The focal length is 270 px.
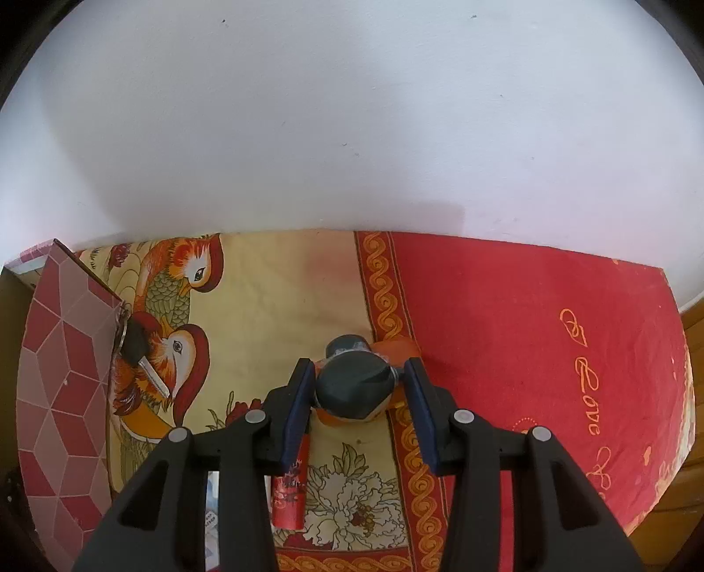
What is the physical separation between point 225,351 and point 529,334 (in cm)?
23.9

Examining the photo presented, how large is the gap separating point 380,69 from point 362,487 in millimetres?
246

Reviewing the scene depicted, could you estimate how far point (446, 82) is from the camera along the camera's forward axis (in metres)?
0.112

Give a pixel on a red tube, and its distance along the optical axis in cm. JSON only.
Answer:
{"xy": [291, 493], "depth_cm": 12.9}

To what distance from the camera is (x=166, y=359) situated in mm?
167

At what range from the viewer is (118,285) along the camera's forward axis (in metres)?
0.193

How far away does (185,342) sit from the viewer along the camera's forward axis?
174 mm

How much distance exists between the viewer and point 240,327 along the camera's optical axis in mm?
182

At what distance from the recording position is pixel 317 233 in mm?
224

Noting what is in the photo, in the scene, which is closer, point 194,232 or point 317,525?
point 317,525

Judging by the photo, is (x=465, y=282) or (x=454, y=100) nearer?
(x=454, y=100)

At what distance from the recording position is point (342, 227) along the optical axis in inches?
8.92

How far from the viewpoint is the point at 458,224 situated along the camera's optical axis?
0.728 ft

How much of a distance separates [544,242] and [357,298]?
0.702 feet

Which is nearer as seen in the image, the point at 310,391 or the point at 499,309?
the point at 310,391

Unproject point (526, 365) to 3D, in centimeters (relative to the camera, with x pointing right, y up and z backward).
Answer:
(14.1, -5.6, -17.9)

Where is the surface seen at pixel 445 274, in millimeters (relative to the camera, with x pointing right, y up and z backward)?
(78, 17, -213)

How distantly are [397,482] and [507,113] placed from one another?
0.809ft

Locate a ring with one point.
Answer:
(123, 332)
